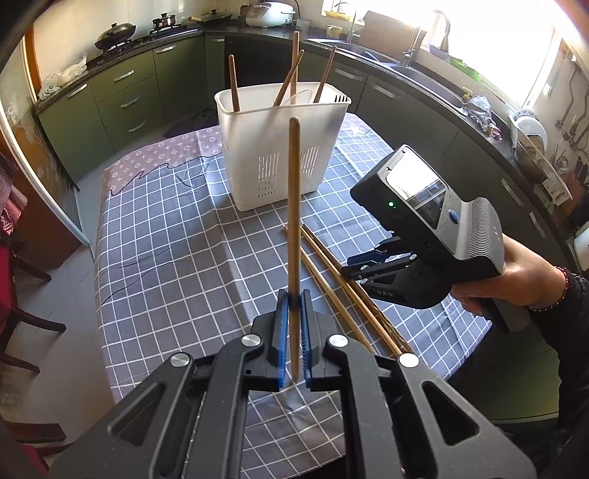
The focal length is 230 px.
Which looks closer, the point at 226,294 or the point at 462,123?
the point at 226,294

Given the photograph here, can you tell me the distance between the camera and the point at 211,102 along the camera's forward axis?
1.552 metres

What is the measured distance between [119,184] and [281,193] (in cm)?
30.2

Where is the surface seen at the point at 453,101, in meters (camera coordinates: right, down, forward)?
(0.776, -0.674, 0.729)

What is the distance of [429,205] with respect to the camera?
0.436 feet

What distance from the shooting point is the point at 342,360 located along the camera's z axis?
0.072 metres

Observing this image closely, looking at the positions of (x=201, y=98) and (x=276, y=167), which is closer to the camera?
(x=276, y=167)

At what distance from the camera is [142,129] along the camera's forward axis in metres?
1.281

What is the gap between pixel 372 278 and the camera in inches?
7.89

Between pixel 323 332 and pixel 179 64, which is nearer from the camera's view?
pixel 323 332

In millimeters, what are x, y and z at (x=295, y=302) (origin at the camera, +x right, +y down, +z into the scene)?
(2, 33, 118)

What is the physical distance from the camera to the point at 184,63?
1106 millimetres

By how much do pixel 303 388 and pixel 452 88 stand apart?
1407 mm

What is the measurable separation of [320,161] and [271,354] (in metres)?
0.260

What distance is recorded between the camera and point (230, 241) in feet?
0.940

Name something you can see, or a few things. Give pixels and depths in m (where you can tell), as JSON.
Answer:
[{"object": "rice cooker", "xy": [270, 14]}, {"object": "sink", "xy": [432, 82], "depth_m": 0.762}]

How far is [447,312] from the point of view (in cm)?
26.8

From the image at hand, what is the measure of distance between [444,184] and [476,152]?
700mm
